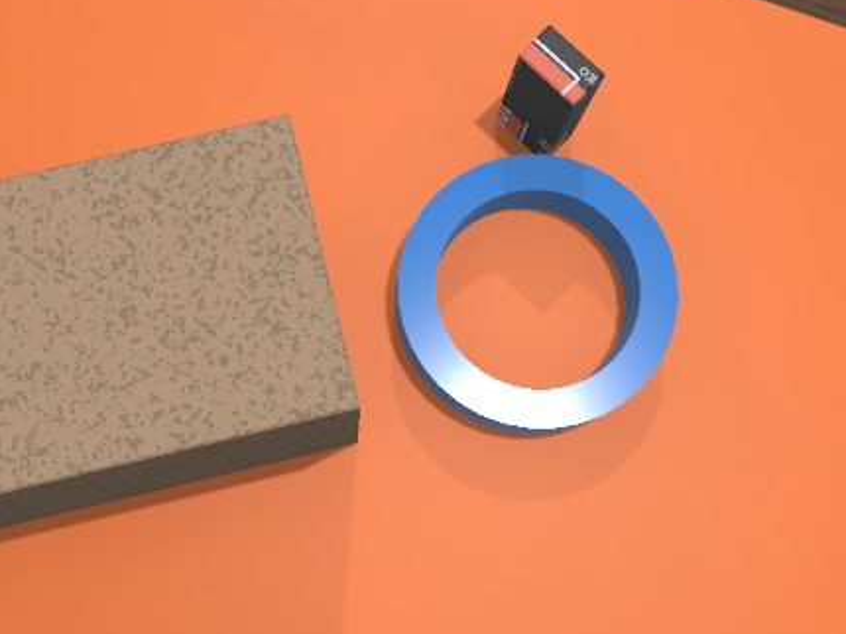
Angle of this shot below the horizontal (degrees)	78 deg
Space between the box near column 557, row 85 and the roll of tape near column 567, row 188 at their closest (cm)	0.5 centimeters
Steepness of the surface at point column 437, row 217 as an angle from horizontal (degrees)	0 deg
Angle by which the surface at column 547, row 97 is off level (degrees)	89 deg
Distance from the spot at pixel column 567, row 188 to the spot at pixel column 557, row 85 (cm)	4.6 centimeters
